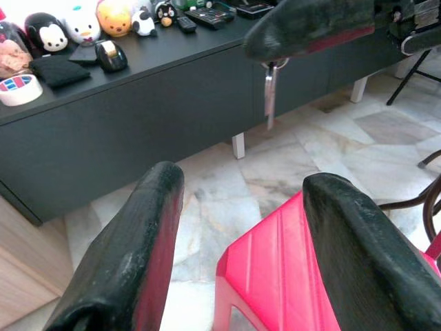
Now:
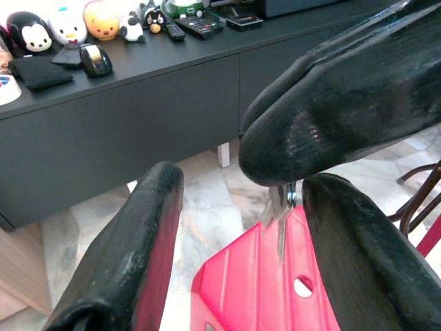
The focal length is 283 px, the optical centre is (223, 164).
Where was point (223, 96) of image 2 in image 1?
[237, 86]
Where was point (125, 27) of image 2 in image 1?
[137, 22]
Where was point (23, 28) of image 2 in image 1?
[41, 29]
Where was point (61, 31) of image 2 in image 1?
[76, 29]
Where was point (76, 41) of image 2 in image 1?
[90, 38]
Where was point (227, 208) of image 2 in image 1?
[244, 198]
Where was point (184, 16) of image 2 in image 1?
[194, 8]
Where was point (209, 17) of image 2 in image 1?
[219, 7]
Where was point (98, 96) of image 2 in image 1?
[115, 90]
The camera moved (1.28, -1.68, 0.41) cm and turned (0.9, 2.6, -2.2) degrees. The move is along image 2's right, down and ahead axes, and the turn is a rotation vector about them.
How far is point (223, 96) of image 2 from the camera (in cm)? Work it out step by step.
Match in image 1: (237, 86)
Lens distortion: small
Corrected for the turn = (237, 86) rotated by (-0.9, -2.6, 2.2) degrees = (227, 91)
Parallax in y = 91 - 96 = -5 px, too small to triangulate
Depth by eye ~ 89.4 cm
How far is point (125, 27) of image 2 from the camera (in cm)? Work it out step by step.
Match in image 1: (137, 22)
Lens distortion: small
Corrected for the turn = (137, 22) rotated by (-0.9, -2.6, 2.2) degrees = (129, 22)
Parallax in y = 22 - 27 = -5 px, too small to triangulate
Depth by eye ~ 86.0 cm
